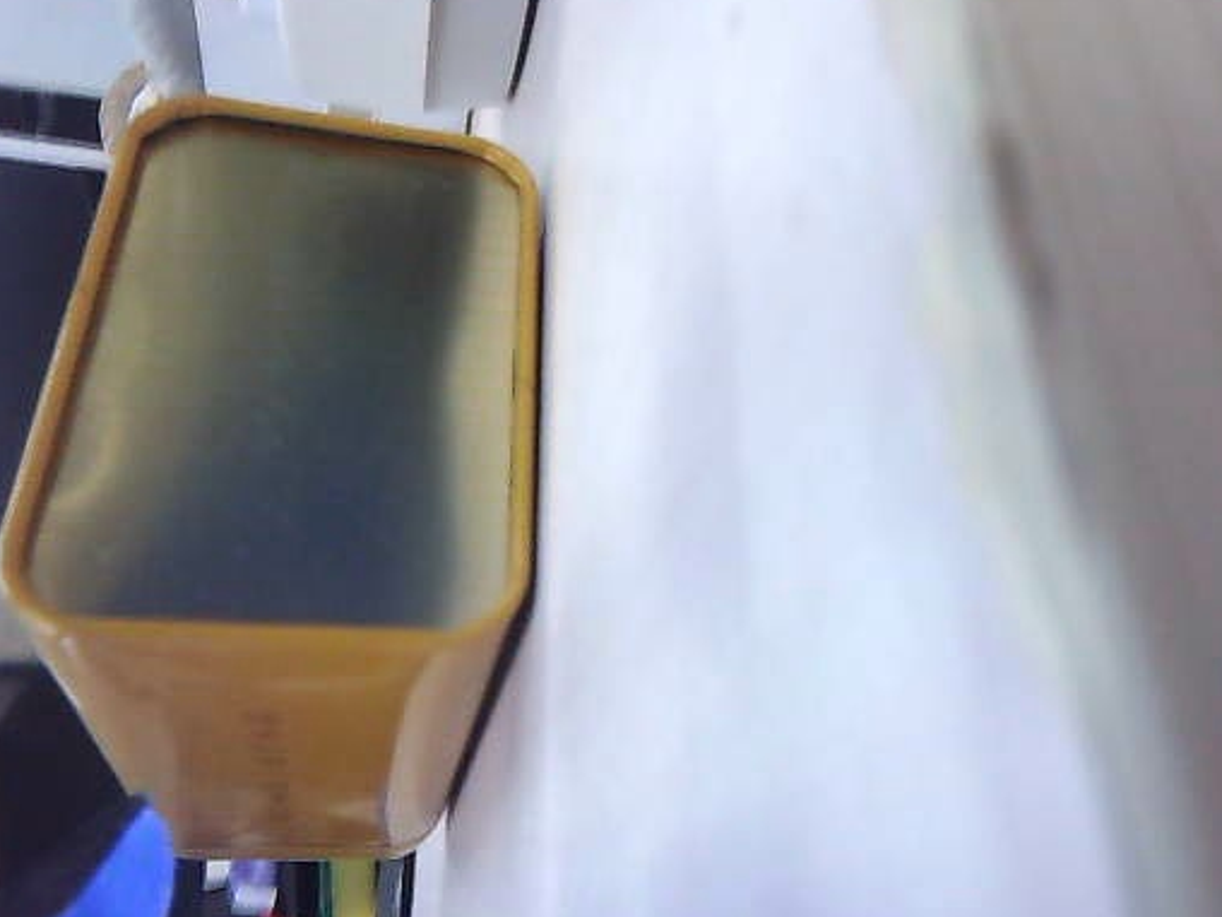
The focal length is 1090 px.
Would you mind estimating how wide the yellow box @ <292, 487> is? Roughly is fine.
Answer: Around 6 centimetres across.
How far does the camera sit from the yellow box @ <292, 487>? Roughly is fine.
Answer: 13 centimetres or so.
